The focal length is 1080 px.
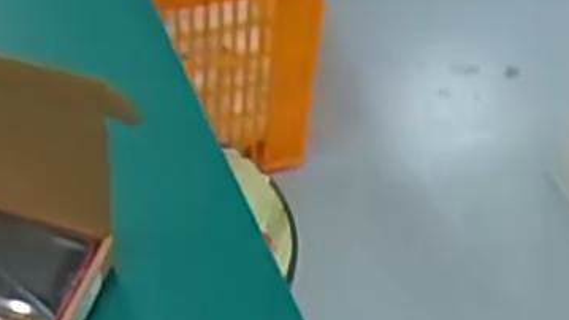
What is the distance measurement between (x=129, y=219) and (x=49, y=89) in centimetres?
8.6

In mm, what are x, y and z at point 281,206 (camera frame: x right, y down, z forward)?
(-3, 48, 1114)

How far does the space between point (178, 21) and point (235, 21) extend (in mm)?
98

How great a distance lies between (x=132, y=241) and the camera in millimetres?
586

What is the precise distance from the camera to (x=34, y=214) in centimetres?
60.1

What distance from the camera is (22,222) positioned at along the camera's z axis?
0.603 metres

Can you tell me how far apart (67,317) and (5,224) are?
3.03 inches

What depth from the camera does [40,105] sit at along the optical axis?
0.548 meters

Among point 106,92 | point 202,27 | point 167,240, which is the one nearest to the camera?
point 106,92

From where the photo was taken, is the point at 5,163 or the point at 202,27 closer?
the point at 5,163

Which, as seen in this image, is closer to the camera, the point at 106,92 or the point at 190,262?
the point at 106,92

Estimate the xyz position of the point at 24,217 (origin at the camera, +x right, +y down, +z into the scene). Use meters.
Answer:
(-0.147, 0.033, 0.605)

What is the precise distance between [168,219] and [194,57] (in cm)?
116.9

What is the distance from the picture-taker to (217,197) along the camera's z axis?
0.604 metres

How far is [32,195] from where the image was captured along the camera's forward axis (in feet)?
1.947

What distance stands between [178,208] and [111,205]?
0.120 ft

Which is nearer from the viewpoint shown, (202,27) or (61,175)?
(61,175)

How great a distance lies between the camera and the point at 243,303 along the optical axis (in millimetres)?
606

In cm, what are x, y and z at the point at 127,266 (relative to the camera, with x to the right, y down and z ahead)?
(-8.6, 5.9, 59.3)

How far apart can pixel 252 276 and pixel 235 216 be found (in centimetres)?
3.5

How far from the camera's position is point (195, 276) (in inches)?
23.38

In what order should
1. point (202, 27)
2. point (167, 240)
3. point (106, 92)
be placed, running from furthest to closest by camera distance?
point (202, 27) > point (167, 240) > point (106, 92)

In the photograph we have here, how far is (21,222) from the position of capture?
60.4cm
